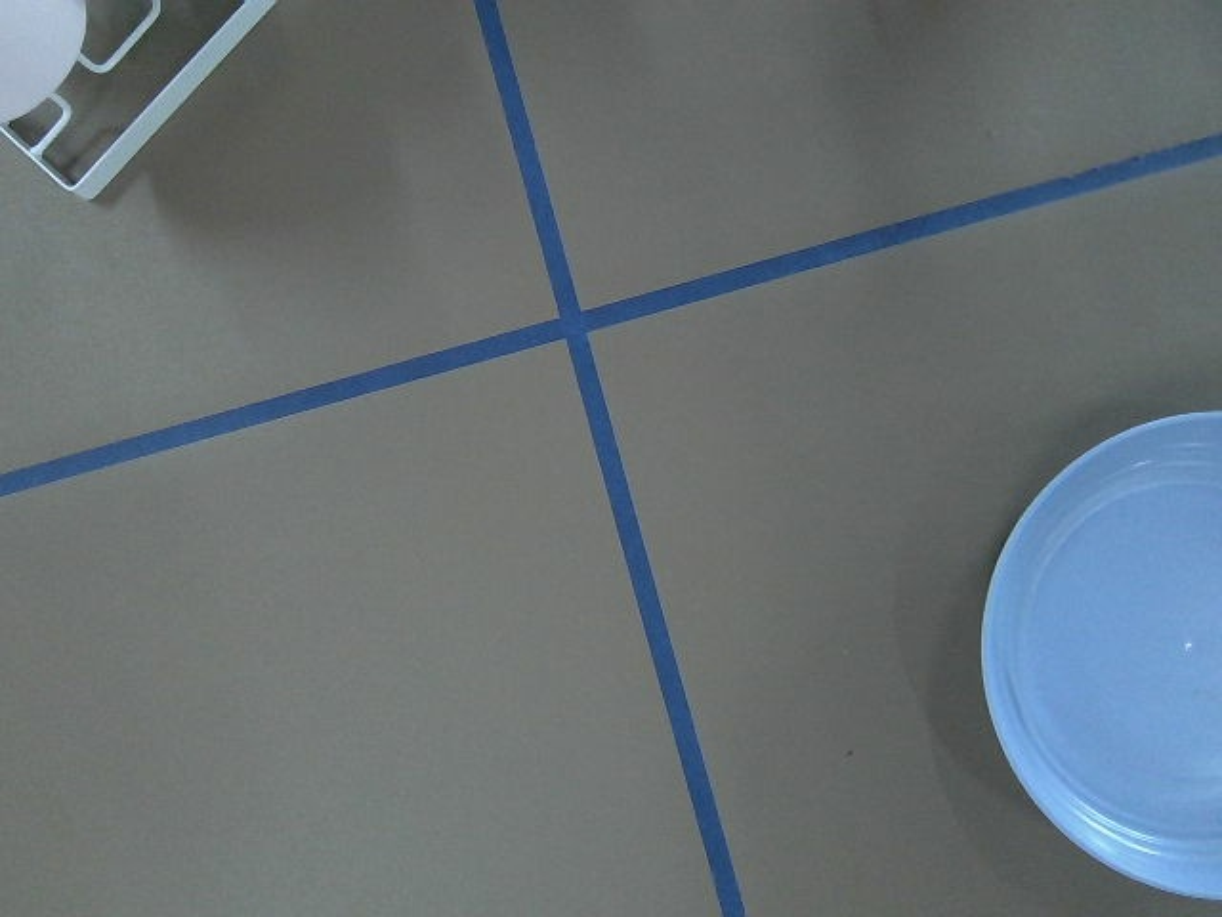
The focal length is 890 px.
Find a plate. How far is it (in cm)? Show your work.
Position in the image: (1100, 644)
Endpoints: (1101, 446), (1101, 858)
Span in the image = 858 - 446 = 412 px
Real span ~ 17.4 cm
Distance = focal length * real span / span in the image = 890 * 17.4 / 412 = 37.6 cm
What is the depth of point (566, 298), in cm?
40.1
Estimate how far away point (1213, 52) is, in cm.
39.5
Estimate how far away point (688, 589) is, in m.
0.395
